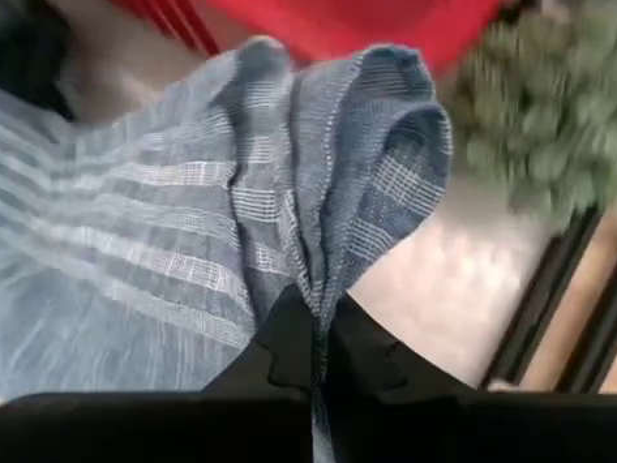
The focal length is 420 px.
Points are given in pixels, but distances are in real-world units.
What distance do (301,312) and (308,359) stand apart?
0.063ft

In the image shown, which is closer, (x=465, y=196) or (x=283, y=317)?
(x=283, y=317)

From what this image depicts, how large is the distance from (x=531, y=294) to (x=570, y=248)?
0.050 meters

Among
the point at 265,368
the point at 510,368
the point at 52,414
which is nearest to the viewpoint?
the point at 52,414

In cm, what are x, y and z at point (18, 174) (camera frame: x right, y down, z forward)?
(-22.2, -4.4, 30.2)

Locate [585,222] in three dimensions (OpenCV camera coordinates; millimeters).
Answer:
(234, -8, 378)

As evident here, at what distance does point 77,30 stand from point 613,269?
541 mm

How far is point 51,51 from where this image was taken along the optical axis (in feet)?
1.156

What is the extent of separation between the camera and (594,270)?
380mm

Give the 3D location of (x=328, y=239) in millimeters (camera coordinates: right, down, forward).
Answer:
(4, 2, 105)

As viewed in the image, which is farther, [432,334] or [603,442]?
[432,334]

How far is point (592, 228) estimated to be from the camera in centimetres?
37.9

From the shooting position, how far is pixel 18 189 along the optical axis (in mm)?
302

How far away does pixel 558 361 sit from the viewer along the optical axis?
1.227 ft

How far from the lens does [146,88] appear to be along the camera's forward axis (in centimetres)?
39.1

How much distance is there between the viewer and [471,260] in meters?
0.379

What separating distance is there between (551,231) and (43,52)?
463 mm

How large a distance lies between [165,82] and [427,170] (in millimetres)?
348

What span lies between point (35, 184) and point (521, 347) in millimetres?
417

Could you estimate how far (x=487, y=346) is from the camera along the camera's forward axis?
37.6 centimetres

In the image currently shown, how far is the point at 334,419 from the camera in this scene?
8.2 centimetres

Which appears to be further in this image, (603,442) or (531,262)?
(531,262)

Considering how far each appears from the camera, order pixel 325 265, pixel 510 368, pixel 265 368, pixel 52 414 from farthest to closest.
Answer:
pixel 510 368, pixel 325 265, pixel 265 368, pixel 52 414
